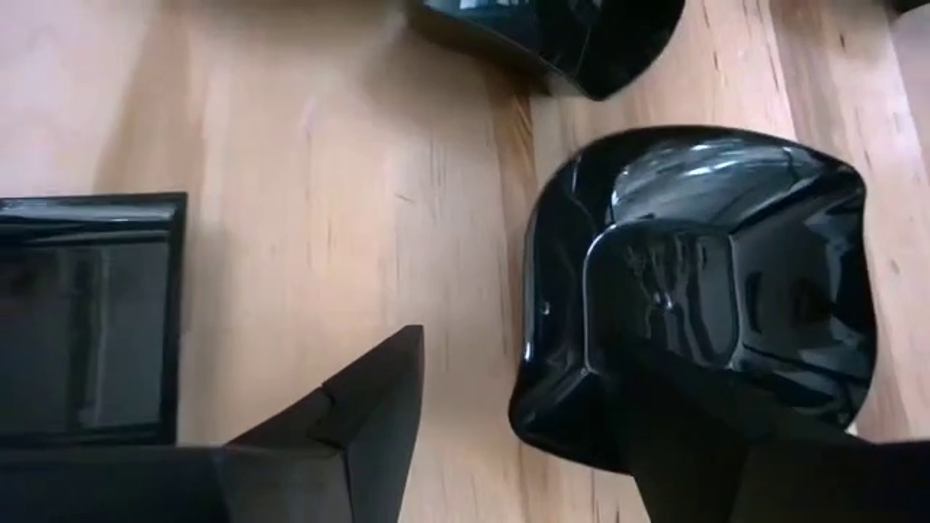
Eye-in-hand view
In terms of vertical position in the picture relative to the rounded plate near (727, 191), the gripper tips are further down.
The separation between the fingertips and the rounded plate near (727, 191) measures 6.2cm.
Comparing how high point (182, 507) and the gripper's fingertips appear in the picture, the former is lower.
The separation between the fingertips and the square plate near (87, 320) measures 10.1cm.
